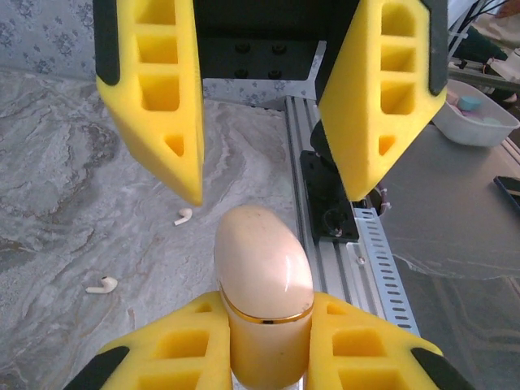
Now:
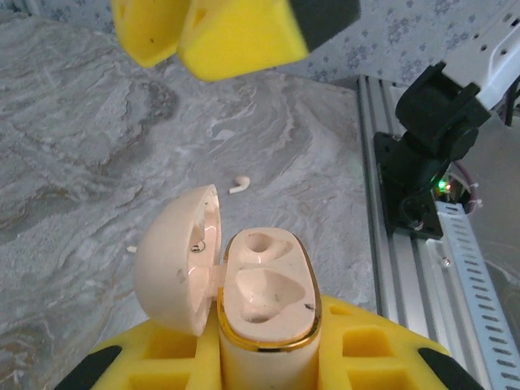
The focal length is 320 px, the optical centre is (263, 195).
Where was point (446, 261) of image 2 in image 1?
[361, 259]
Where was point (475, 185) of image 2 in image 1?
[385, 190]
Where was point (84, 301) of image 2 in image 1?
[52, 343]
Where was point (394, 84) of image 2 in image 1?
[316, 103]
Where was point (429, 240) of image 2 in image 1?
[348, 243]
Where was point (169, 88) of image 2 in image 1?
[108, 128]
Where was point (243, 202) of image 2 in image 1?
[188, 232]
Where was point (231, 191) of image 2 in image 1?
[176, 223]
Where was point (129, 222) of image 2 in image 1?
[85, 264]
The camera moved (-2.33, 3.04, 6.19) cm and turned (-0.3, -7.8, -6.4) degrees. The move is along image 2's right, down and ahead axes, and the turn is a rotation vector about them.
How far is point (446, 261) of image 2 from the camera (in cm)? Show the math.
Match in image 1: (361, 259)
Lens distortion: small
Without the rotation = (361, 259) rotated by (0.3, 7.8, 6.4) degrees = (403, 274)
Parallax in x = 403 - 446 = -43 px
Pixels from centre = 403 - 263 = 140 px
Depth = (focal length * move right - pixels from centre * move ahead) / parallax = (320 * (-2.33) - 140 * 6.19) / (-43) = (-745.6 - 866.6) / (-43) = -1612.2 / (-43) = 37.5 cm
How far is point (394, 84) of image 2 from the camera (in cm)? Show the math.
Match in image 1: (316, 103)
Lens distortion: small
Without the rotation = (316, 103) rotated by (0.3, 7.8, 6.4) degrees = (373, 107)
Parallax in y = 107 - 84 = 23 px
Pixels from centre = 107 - 195 = -88 px
Depth = (focal length * move down - pixels from centre * move ahead) / parallax = (320 * 3.04 - (-88) * 6.19) / 23 = (972.8 - (-544.72)) / 23 = 1517.52 / 23 = 66.0 cm
